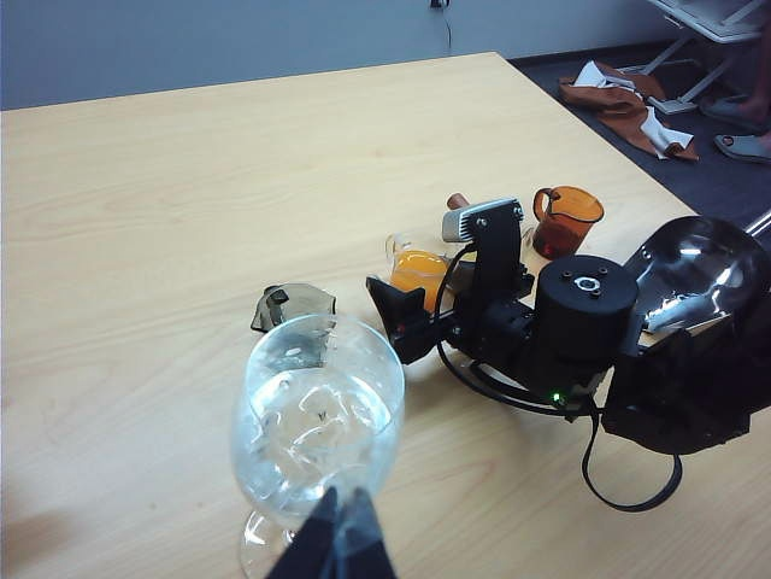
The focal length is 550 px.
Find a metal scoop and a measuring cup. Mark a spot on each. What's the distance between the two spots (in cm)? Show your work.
Metal scoop: at (700, 268), depth ≈ 59.7 cm
Measuring cup: at (574, 210), depth ≈ 57.9 cm
Gap across the image ≈ 15.5 cm
Depth gap = 59.7 - 57.9 = 1.8 cm
Straight-line distance = √(gap across the image² + depth gap²) = √(15.5² + 1.8²) = 15.6 cm
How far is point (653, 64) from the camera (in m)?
2.99
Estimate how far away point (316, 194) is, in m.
0.60
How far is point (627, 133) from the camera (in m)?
2.56
